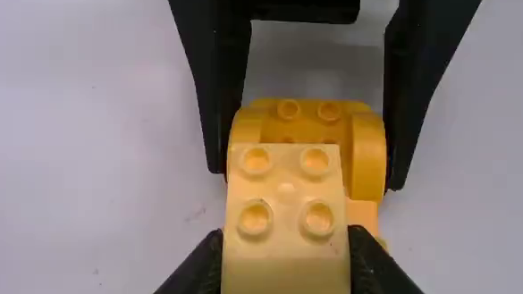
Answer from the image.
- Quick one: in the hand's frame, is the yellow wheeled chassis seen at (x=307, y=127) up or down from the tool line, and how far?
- Up: 1.4 cm
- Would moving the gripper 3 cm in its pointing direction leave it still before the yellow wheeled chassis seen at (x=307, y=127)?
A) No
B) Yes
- B
